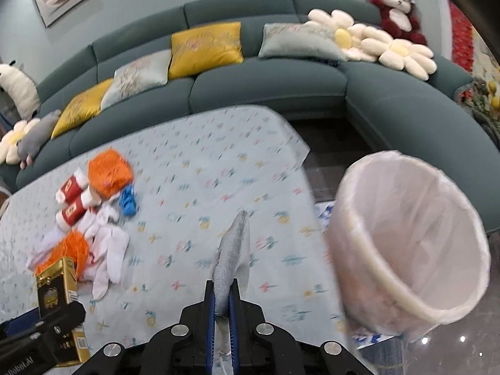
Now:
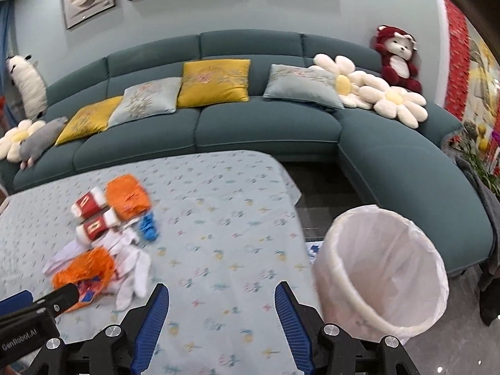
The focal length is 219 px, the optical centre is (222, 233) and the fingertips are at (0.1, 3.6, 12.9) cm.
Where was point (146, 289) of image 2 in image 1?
[121, 273]
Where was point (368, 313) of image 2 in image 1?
[398, 291]
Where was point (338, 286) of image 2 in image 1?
[359, 254]
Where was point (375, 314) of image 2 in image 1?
[406, 292]
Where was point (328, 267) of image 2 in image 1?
[344, 230]
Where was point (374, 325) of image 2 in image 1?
[406, 307]
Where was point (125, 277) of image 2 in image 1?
[101, 261]
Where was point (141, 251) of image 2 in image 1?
[117, 229]
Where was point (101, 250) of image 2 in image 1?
[75, 234]
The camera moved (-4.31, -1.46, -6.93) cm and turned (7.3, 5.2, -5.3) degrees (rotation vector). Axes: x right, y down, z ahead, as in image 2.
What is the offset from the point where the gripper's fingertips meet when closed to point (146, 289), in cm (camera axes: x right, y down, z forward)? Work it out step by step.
Same point in image 1: (121, 273)
Lens distortion: small
Without the rotation = (121, 273) rotated by (-7.3, -5.2, 5.3) degrees = (87, 294)
Parallax in x = 87 - 146 = -59 px
Pixels from centre = 87 - 222 = -135 px
Depth = (focal length · move right - pixels from centre · move ahead) / parallax = (219 · (-4.31) - (-135) · (-6.93)) / (-59) = (-943.89 - 935.55) / (-59) = -1879.44 / (-59) = 31.9 cm
Right of the camera ≈ -11.8 cm
Down from the camera ≈ 8.7 cm
From the fingertips = (right, down, depth) - fingertips = (-11.8, 8.7, 31.9) - (0.1, 3.6, 12.9) = (-11.9, 5.1, 19.0) cm
Between the fingers? no
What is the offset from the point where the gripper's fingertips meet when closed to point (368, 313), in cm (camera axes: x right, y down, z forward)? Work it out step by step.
Same point in image 1: (398, 291)
Lens distortion: too large to triangulate
Estimated depth ≈ 21.7 cm
Right of the camera ≈ 18.4 cm
Down from the camera ≈ 10.1 cm
From the fingertips = (right, down, depth) - fingertips = (18.4, 10.1, 21.7) - (0.1, 3.6, 12.9) = (18.3, 6.5, 8.8) cm
Between the fingers? no
